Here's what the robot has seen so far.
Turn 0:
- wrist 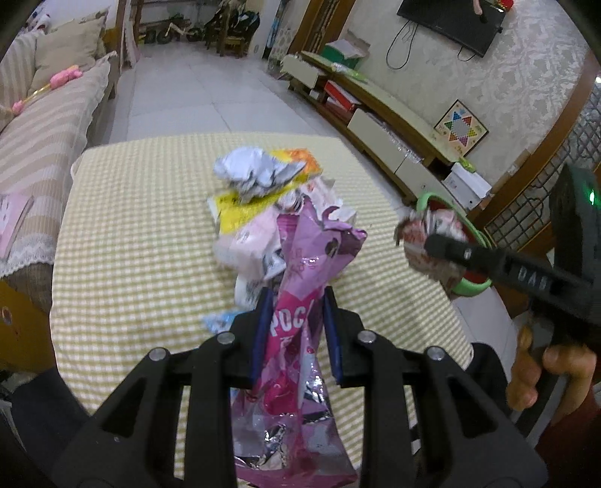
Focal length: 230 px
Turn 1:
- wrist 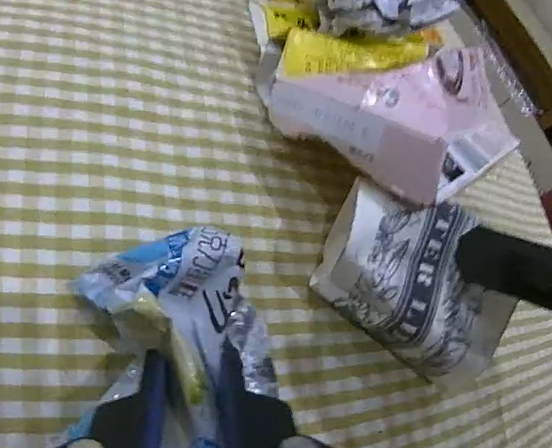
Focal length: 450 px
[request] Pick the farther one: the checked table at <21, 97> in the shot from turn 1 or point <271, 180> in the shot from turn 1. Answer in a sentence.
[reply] Point <271, 180> in the shot from turn 1, it's more distant.
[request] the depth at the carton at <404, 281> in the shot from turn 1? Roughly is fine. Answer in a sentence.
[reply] I'd estimate 16 centimeters.
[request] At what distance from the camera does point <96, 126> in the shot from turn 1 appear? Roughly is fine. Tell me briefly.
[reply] 17 centimeters.
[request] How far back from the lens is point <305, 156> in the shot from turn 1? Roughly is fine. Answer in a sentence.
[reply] That's 22 centimeters.
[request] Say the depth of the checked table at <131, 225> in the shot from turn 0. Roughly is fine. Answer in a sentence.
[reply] I'd say 23 centimeters.
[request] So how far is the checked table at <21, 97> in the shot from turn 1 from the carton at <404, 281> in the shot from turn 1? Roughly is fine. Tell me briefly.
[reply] Best guess: 16 centimeters.
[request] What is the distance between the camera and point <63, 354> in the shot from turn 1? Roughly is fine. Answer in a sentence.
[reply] The camera is 13 centimeters from point <63, 354> in the shot from turn 1.
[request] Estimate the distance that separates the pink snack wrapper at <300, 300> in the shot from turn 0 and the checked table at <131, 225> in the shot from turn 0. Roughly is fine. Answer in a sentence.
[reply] They're about 24 centimeters apart.
